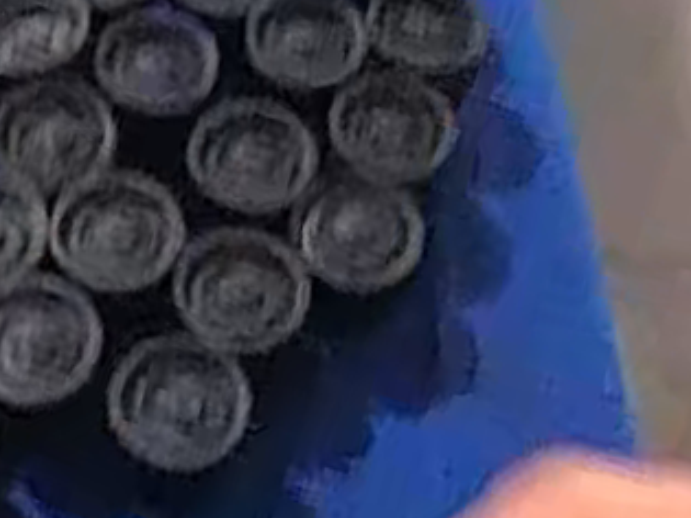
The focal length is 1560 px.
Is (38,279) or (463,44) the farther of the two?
(463,44)

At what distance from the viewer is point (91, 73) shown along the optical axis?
0.437m

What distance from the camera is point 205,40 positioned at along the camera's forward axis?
1.478 feet

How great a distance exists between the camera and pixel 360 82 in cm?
44.8

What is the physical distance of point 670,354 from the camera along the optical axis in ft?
4.026

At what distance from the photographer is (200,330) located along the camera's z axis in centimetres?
40.2

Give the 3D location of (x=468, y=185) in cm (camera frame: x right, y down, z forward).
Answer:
(3.5, -2.1, 45.2)

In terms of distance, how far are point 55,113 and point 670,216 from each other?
944 mm

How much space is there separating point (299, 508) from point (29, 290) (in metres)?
0.090

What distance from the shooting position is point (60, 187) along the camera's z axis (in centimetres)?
41.6

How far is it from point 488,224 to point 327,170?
51mm

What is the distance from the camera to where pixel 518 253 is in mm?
453

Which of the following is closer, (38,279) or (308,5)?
(38,279)

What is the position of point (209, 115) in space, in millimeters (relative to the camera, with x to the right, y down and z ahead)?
(-39, -41, 439)

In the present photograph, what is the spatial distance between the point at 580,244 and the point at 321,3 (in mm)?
104

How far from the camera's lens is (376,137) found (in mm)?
443

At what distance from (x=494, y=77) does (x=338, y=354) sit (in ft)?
0.361

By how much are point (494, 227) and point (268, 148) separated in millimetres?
69

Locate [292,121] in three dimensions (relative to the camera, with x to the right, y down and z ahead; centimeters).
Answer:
(-1.5, -3.9, 44.0)

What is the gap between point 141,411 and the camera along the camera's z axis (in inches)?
15.22
